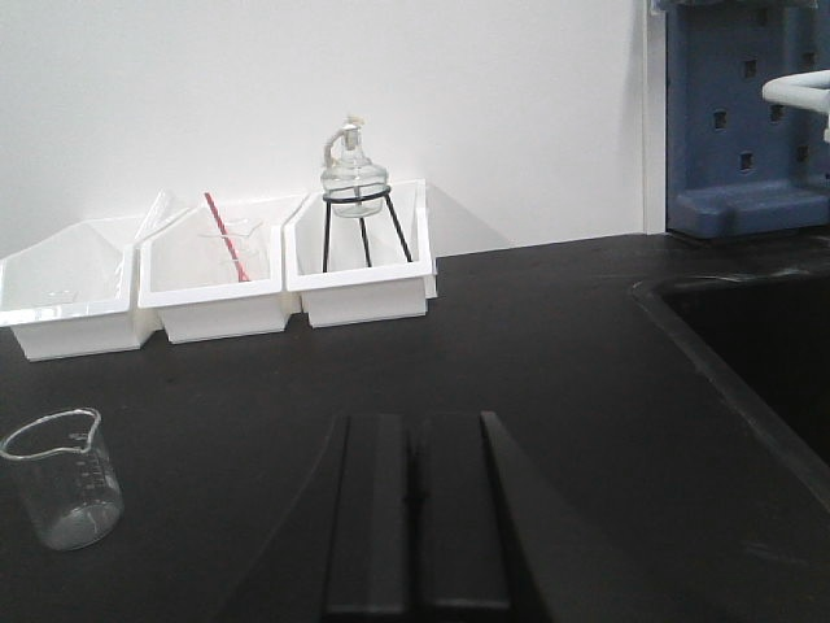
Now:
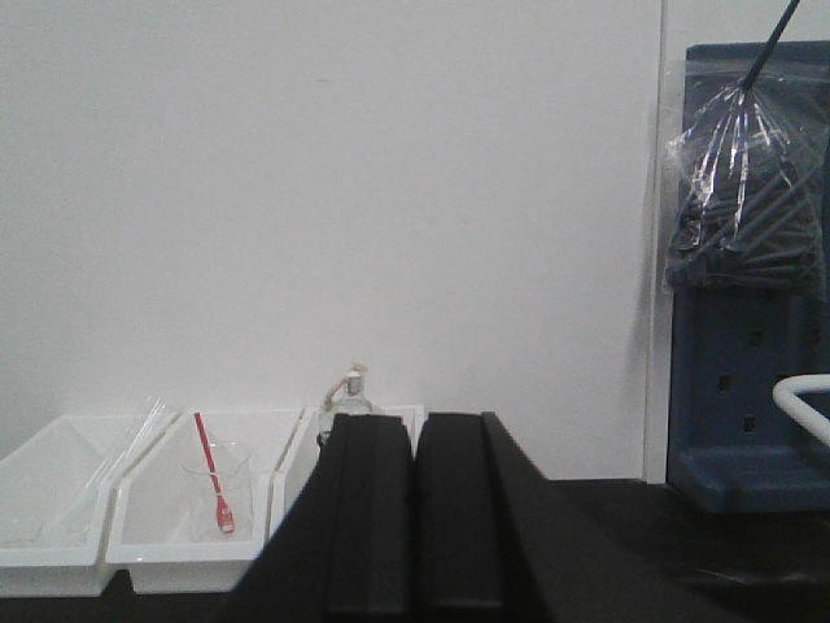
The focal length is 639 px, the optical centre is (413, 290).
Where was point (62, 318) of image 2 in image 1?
[65, 121]
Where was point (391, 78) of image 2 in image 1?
out of view
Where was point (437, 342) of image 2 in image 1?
[432, 111]
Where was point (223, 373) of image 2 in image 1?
[228, 164]
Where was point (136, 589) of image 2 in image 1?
[172, 339]
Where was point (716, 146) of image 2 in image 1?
out of view
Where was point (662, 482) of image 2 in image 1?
[662, 231]
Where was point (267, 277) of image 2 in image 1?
[257, 57]
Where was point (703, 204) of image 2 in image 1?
out of view
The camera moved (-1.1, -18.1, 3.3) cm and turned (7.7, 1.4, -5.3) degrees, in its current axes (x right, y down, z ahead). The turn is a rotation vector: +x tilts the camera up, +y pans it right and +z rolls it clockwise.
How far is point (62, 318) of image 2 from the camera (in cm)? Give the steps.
In image 1: (65, 121)
Lens distortion: small
Without the rotation = (65, 121) rotated by (-7.7, -1.4, 5.3) degrees = (68, 177)
Parallax in y = 177 - 318 = -141 px
Pixels from centre = 177 - 290 = -113 px
Depth = (focal length * move down - pixels from centre * move ahead) / parallax = (639 * (-18.1) - (-113) * 3.3) / (-141) = (-11565.9 - (-372.9)) / (-141) = -11193 / (-141) = 79.4 cm
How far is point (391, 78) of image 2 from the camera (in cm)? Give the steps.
In image 1: out of view, so can't triangulate
Depth by eye: about 75.0 cm
